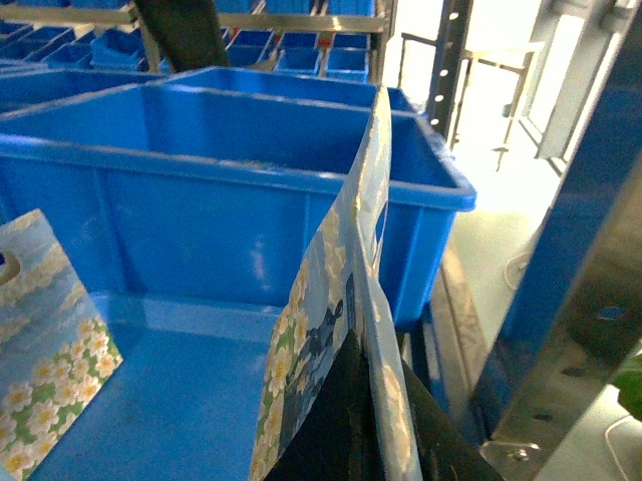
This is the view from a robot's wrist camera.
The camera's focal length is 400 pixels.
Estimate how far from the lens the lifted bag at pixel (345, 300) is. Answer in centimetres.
roughly 11.2 cm
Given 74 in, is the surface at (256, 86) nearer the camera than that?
yes
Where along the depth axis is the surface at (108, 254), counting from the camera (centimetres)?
roughly 40.1 cm
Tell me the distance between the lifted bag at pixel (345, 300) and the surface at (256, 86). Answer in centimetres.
roughly 90.9 cm
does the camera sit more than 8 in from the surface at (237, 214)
yes
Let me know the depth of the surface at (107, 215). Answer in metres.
roughly 0.374 m
